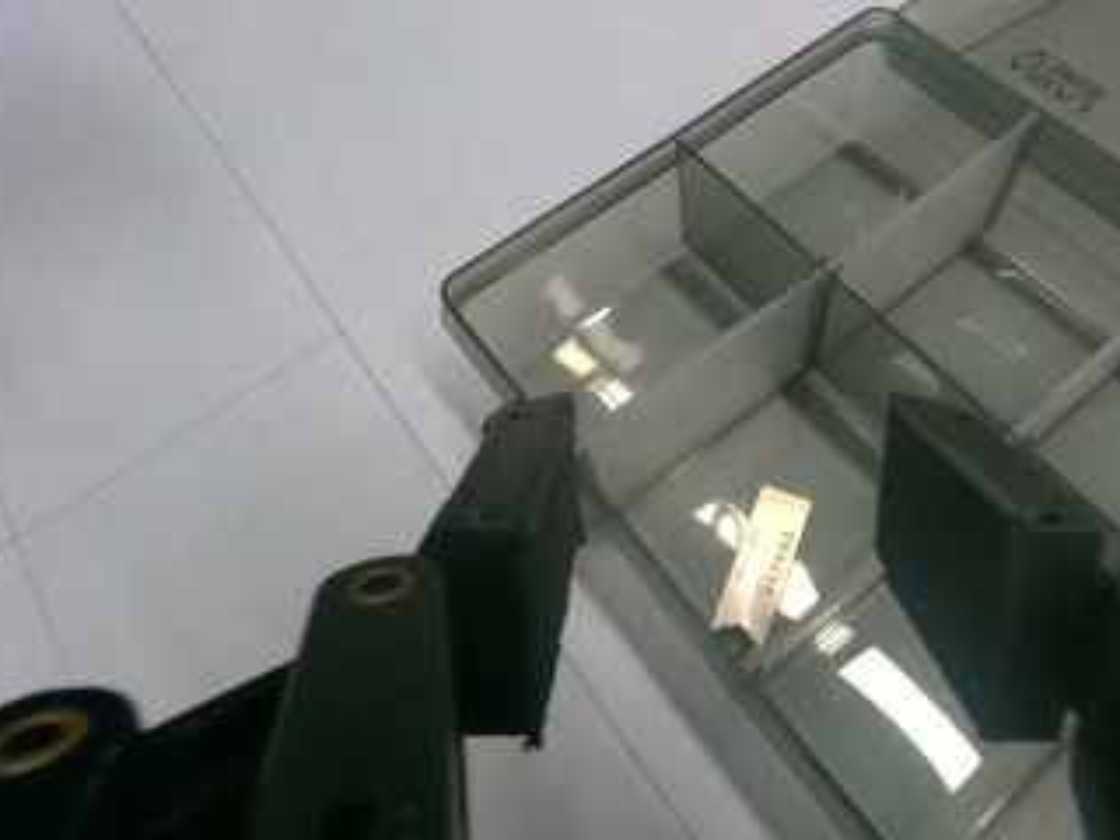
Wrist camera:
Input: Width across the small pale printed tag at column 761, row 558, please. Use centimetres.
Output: 1.2 centimetres
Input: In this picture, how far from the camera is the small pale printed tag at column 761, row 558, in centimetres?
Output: 16.8 centimetres
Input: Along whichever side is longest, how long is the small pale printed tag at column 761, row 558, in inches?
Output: 1.3 inches
